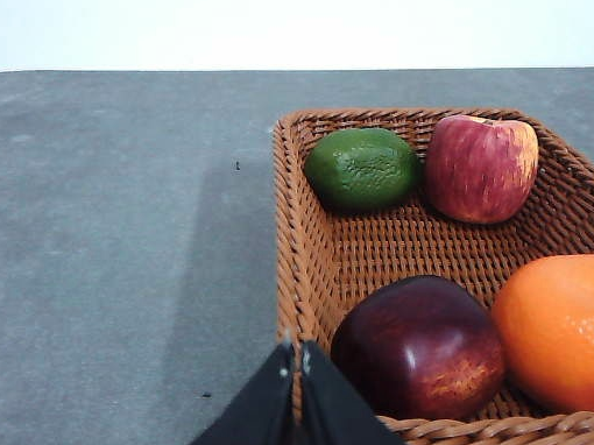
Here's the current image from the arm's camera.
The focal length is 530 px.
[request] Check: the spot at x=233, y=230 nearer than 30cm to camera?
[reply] Nope.
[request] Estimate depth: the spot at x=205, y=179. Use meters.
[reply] Roughly 0.452m.
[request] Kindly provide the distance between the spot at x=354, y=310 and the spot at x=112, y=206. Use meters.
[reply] Roughly 0.255m.
